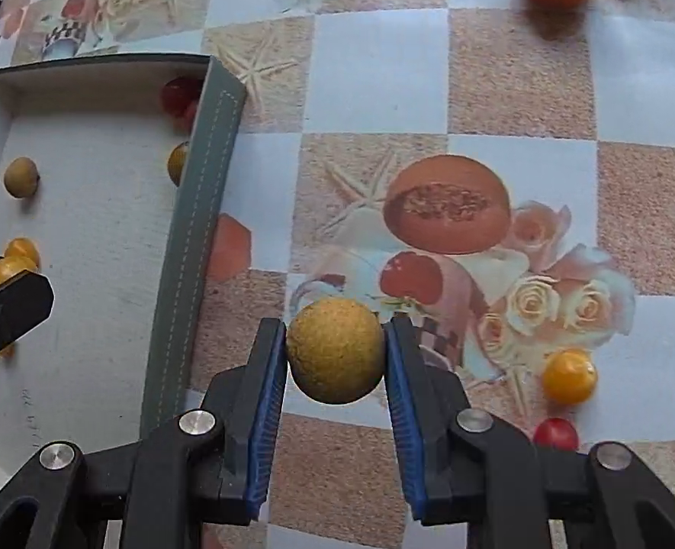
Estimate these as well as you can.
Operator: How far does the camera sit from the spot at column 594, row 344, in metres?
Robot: Approximately 0.171m.
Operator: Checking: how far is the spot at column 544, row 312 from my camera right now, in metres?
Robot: Approximately 0.178m.
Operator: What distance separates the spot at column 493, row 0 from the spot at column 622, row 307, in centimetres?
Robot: Approximately 15.0cm.
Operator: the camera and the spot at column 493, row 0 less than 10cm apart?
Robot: No.
